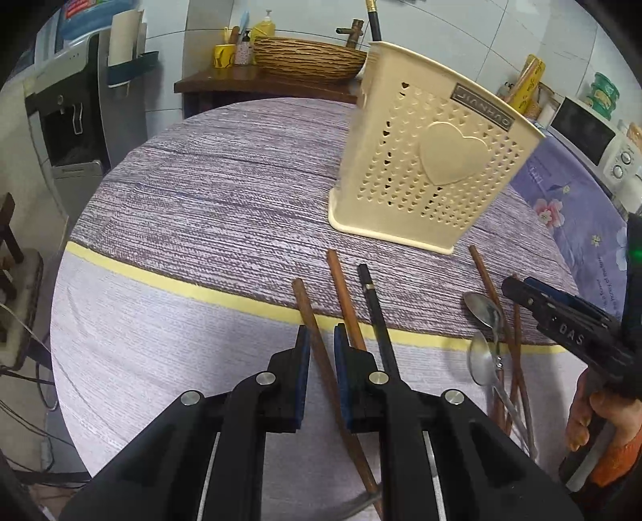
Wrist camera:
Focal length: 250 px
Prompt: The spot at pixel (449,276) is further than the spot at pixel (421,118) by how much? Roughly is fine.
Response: I'd say 3 inches.

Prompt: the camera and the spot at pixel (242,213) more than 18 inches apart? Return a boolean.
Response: false

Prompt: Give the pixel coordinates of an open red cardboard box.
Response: I don't see any open red cardboard box in this image.

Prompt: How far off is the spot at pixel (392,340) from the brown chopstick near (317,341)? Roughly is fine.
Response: Straight line: 2 inches.

